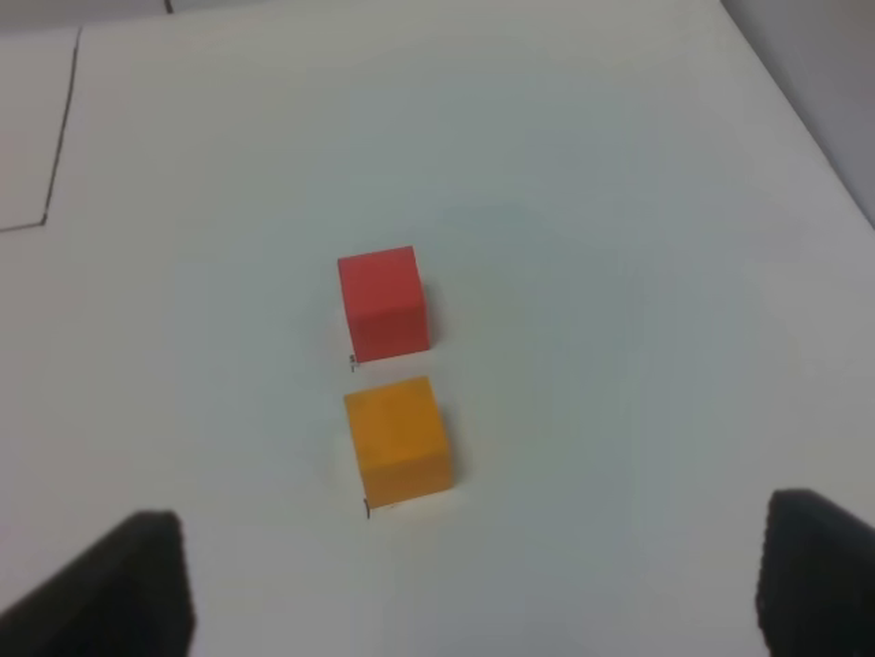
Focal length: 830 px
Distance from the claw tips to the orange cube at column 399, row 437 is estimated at 25.4 centimeters.
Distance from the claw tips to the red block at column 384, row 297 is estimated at 30.3 centimeters.
